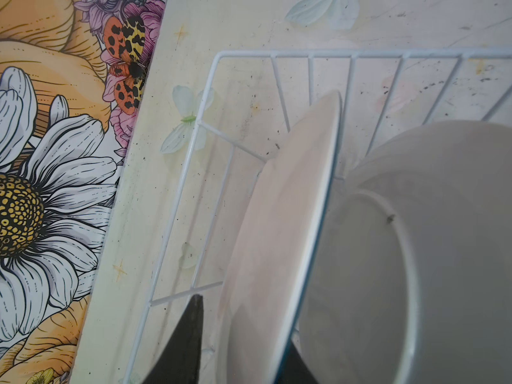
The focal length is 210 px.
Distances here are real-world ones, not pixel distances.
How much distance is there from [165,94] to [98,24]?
0.421ft

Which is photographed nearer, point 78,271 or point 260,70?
point 260,70

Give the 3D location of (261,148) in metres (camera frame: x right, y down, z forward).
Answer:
(0.005, -0.051, 0.271)

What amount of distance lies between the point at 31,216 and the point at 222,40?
35.6cm

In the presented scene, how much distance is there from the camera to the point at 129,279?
31.9cm

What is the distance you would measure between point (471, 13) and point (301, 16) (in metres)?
0.156

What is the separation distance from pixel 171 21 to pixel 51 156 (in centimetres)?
27.8

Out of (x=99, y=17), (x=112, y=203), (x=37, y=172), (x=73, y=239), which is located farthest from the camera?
(x=112, y=203)

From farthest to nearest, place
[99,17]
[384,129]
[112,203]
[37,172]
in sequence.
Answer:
[112,203]
[99,17]
[37,172]
[384,129]

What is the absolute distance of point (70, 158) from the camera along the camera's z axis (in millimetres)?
291

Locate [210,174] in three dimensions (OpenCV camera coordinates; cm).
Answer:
(-6.5, -2.3, 29.1)

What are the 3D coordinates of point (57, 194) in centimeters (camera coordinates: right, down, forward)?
(-29.4, 0.3, 28.5)

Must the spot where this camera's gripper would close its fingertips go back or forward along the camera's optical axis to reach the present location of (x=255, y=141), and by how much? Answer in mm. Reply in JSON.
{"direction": "forward", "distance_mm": 180}

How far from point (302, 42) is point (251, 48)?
0.221 ft

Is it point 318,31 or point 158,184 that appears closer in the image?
point 318,31

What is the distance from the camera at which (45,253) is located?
28.7cm

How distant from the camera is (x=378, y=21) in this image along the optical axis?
238mm

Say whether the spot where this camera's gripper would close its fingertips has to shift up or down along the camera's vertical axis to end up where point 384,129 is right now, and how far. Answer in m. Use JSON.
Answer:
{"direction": "up", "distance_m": 0.106}

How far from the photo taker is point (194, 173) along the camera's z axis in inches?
11.81

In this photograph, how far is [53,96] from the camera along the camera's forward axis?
255mm

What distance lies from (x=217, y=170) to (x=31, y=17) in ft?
0.913

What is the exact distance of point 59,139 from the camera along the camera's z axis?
272 mm

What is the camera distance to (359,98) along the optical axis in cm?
23.7

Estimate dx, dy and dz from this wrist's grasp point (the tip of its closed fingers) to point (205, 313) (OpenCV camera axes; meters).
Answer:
(-0.053, 0.096, 0.179)

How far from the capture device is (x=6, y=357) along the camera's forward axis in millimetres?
272

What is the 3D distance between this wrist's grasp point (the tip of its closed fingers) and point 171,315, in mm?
247

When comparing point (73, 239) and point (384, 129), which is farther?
point (73, 239)
